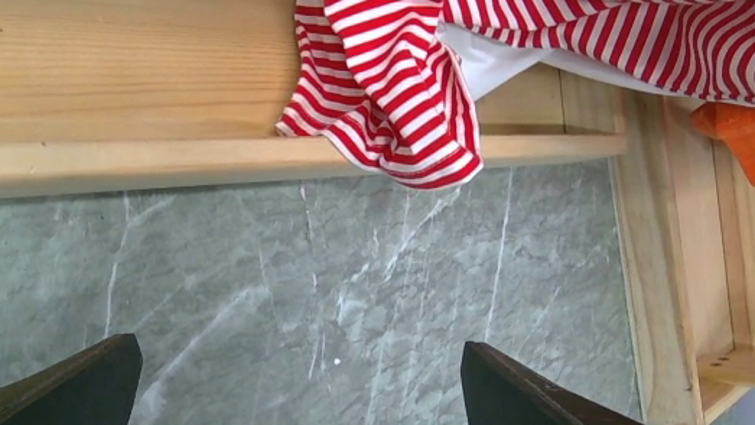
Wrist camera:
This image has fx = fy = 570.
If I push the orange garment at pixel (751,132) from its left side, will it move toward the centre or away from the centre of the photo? away from the centre
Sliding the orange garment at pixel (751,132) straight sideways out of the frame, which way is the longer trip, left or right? left
